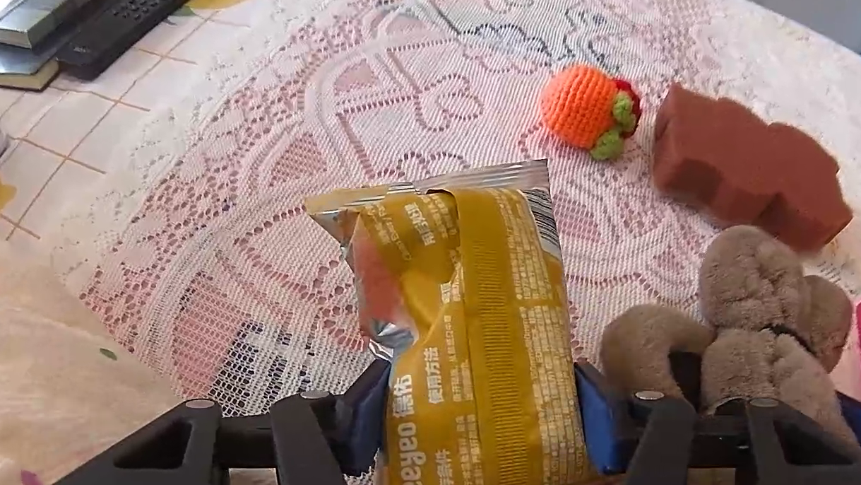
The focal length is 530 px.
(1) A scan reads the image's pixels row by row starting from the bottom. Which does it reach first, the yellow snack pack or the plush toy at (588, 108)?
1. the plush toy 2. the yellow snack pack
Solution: 2.
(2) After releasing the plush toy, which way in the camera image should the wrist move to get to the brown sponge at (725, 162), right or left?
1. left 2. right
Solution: 2.
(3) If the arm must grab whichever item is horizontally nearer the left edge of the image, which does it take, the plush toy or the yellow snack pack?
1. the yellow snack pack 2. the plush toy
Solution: 1.
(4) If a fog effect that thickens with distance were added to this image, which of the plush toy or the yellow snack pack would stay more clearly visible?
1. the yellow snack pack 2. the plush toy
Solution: 1.
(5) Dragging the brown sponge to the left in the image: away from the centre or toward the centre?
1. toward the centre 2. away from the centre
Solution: 1.
